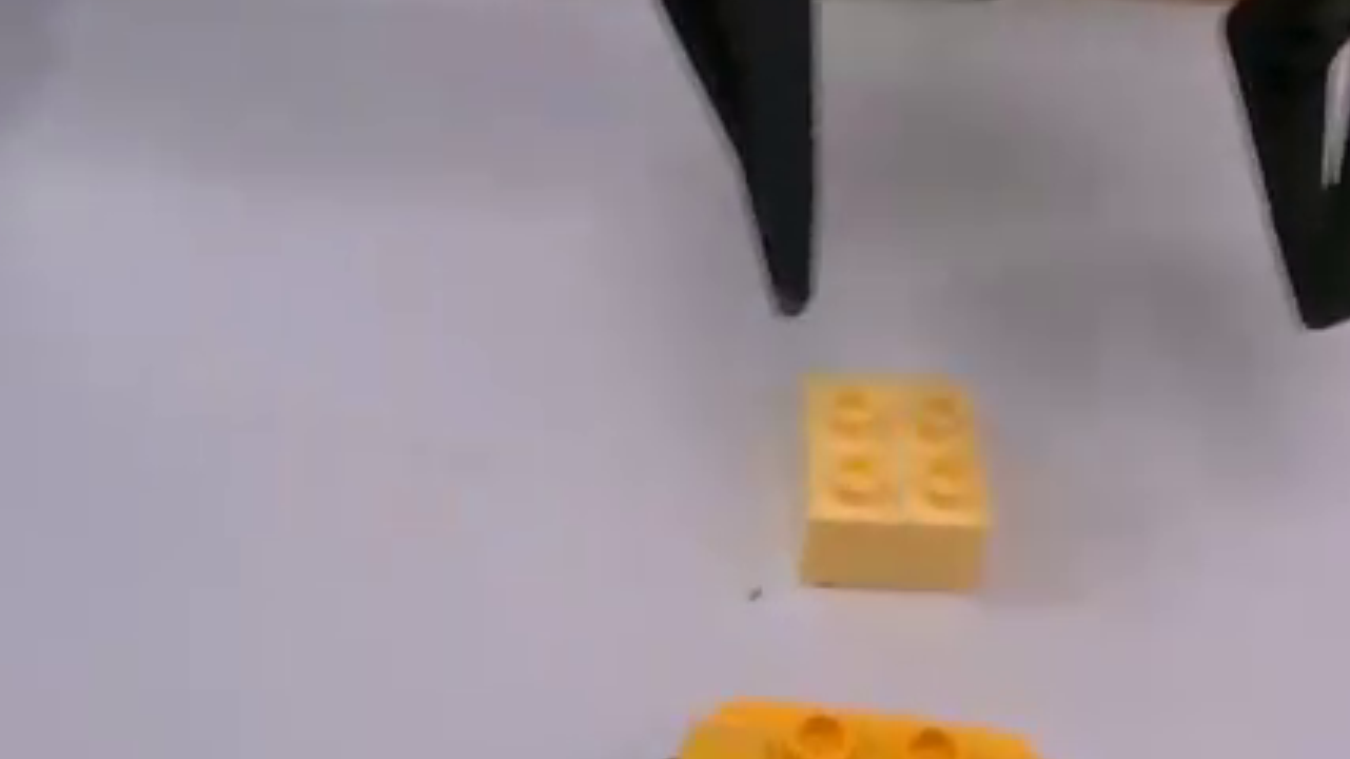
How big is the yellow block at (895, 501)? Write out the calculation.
Real size ≈ 3.9 cm
Endpoints: (893, 586), (900, 377)
Size in pixels = √((900 - 893)² + (586 - 377)²) = 209 px
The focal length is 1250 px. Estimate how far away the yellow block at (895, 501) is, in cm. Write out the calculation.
Depth = focal length × real size / size in pixels = 1250 × 3.9 / 209 = 23.3 cm
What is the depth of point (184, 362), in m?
0.252
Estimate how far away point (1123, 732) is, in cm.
21.1
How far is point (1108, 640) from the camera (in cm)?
22.5
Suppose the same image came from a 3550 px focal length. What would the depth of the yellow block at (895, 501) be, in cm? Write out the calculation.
Depth = focal length × real size / size in pixels = 3550 × 3.9 / 209 = 66.2 cm
